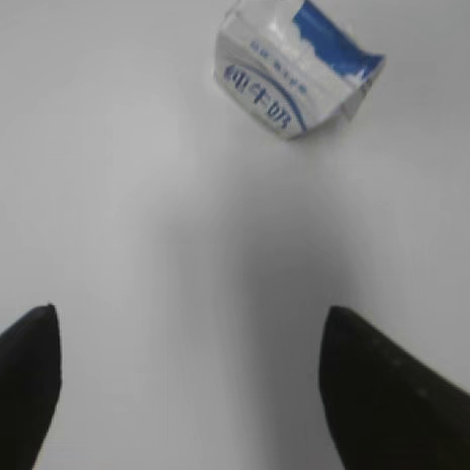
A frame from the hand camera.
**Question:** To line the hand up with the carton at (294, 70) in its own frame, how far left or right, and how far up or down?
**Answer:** Shift 2 inches to the right and 2 inches up.

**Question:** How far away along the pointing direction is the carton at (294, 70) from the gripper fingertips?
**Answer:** 4 inches ahead.

